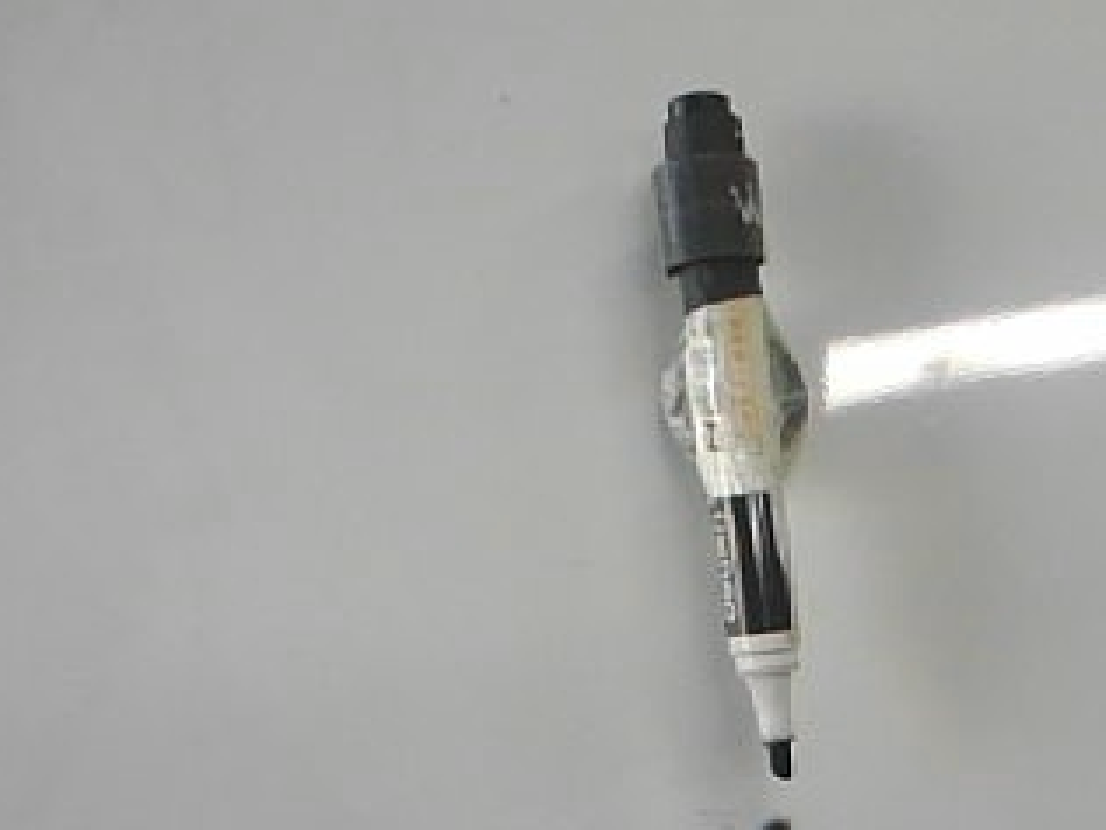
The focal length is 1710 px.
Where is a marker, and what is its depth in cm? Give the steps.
Position in the image: (729, 383)
Opposite edges: (722, 95), (750, 700)
Span in pixels = √((750 - 722)² + (700 - 95)²) = 606 px
Physical span ≈ 12.0 cm
Distance = focal length · physical span / span in pixels = 1710 · 12.0 / 606 = 33.9 cm
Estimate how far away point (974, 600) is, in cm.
36.7
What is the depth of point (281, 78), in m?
0.360
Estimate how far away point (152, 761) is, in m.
0.369
